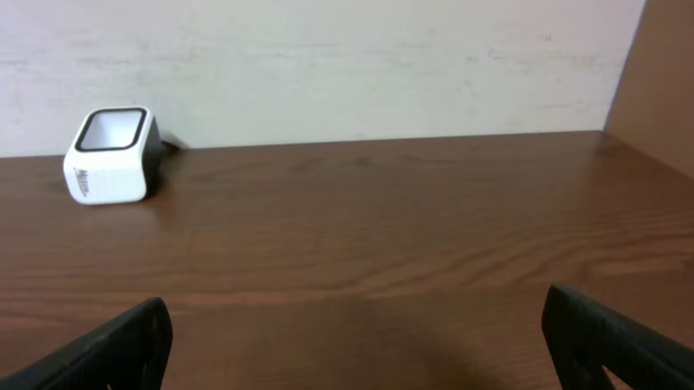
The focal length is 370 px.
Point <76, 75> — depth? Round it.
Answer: Around 0.52m.
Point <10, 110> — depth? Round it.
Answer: Around 0.54m.
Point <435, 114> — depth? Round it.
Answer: Around 0.61m.
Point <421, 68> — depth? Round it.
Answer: Around 0.57m.
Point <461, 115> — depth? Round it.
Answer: Around 0.62m.
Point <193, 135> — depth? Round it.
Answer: Around 0.59m.
